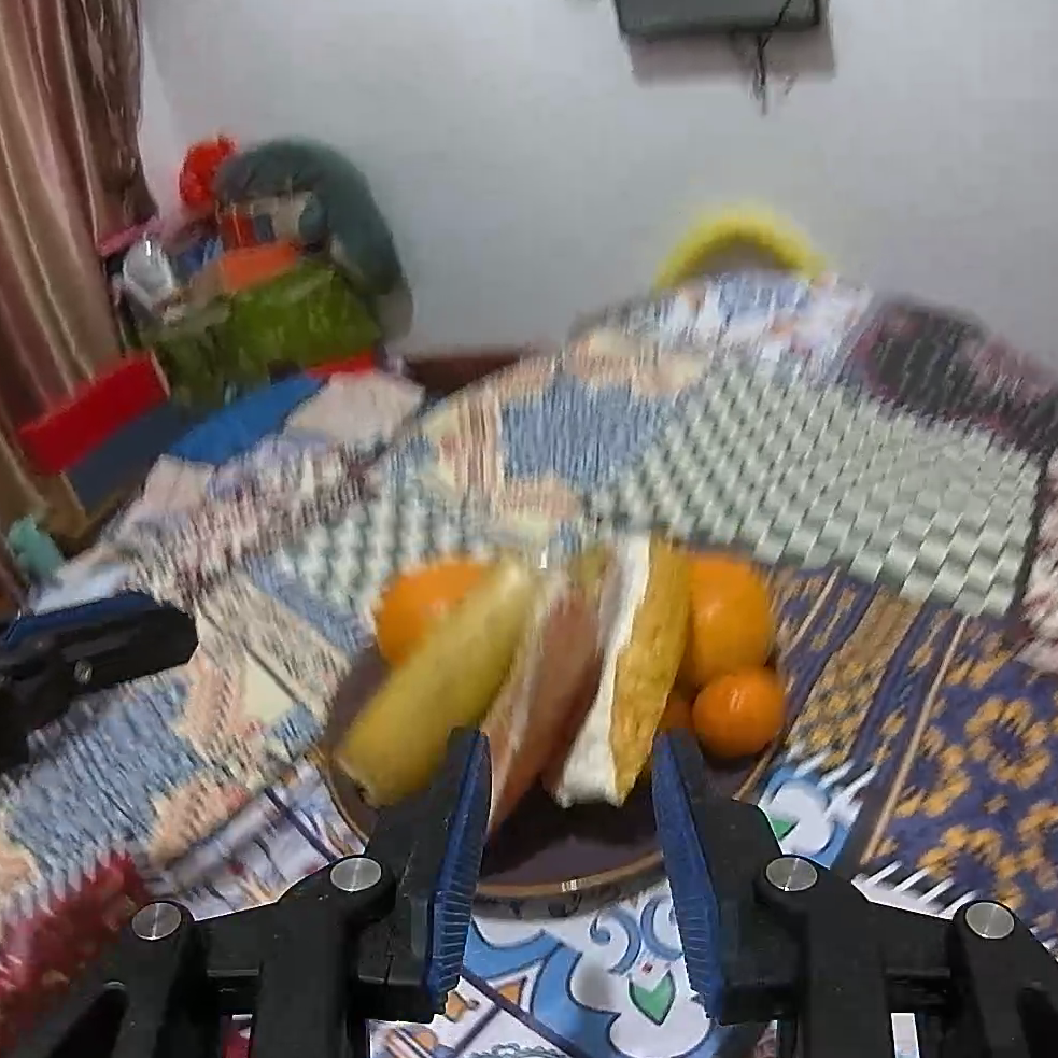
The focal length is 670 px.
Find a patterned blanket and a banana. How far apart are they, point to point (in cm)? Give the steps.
Patterned blanket: at (1017, 713), depth ≈ 23.5 cm
Banana: at (396, 742), depth ≈ 22.7 cm
Offset across the image ≈ 25.4 cm
Depth offset = 23.5 − 22.7 = 0.8 cm
Straight-line distance = √(offset across the image² + depth offset²) = √(25.4² + 0.8²) = 25.4 cm
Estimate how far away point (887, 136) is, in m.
0.964
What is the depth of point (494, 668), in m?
0.235
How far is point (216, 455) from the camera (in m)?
0.937
